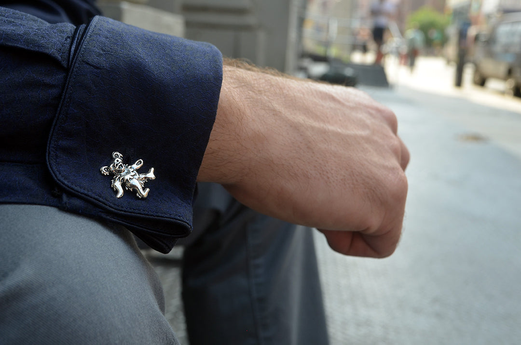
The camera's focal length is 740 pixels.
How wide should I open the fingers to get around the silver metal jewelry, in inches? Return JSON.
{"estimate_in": 0.7}

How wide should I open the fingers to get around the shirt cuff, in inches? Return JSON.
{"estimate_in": 2.7}

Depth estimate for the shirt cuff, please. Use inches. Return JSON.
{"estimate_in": 12.8}

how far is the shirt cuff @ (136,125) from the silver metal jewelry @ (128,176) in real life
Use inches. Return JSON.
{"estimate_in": 0.9}

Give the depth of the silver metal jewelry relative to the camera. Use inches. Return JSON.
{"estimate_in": 12.6}

